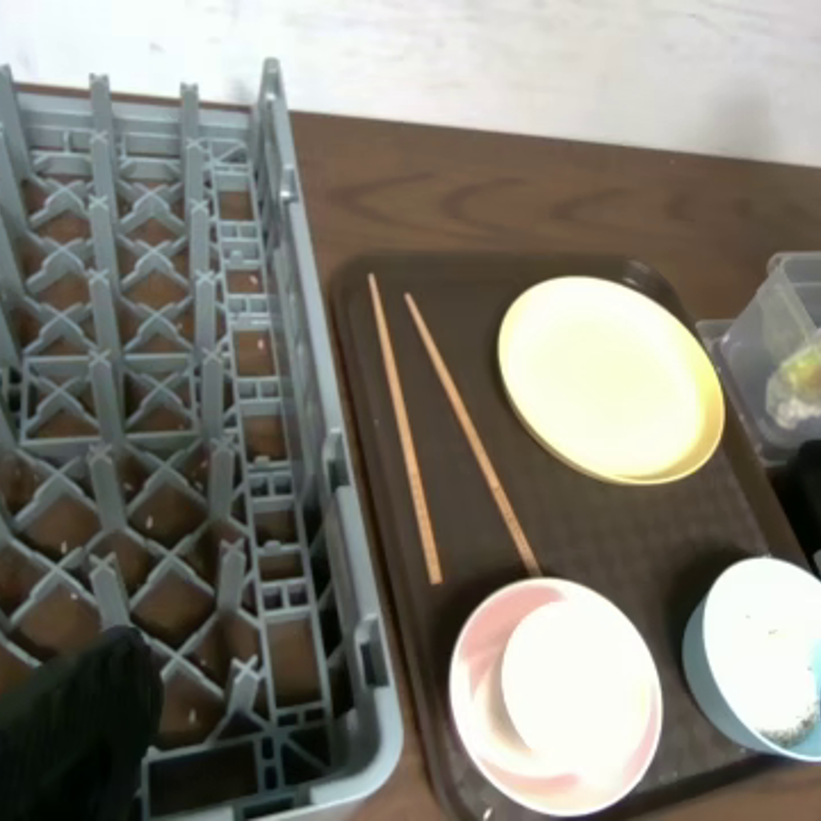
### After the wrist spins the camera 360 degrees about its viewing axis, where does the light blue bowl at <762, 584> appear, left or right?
right

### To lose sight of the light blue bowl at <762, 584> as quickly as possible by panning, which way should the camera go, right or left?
left

